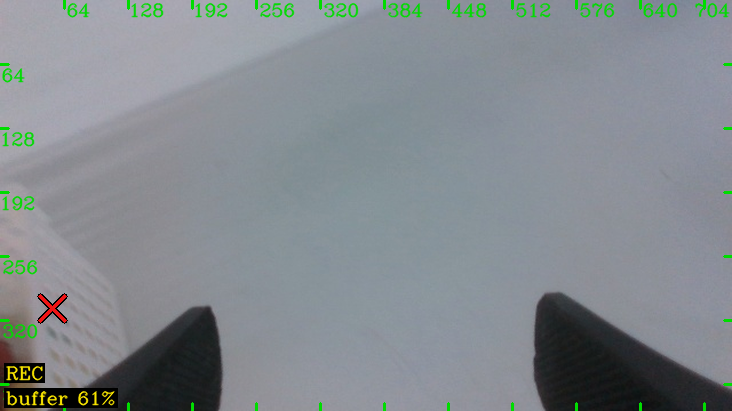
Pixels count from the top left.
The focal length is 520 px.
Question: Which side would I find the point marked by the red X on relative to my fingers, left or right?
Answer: Left

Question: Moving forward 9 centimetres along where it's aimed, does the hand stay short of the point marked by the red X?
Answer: Yes

